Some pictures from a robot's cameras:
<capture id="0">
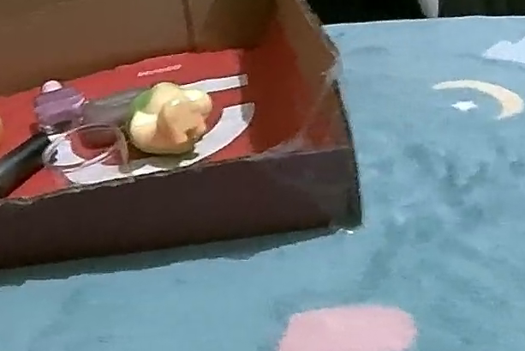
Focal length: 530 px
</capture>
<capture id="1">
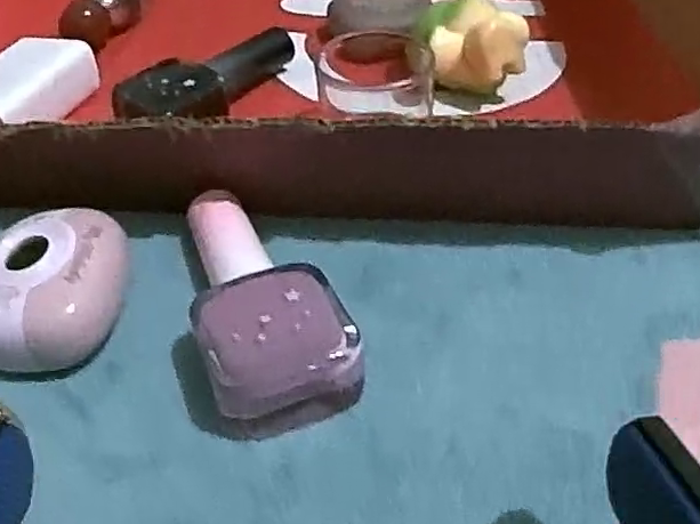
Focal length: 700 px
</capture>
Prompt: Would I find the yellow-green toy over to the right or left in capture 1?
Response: Right

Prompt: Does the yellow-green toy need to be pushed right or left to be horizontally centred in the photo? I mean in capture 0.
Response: Right

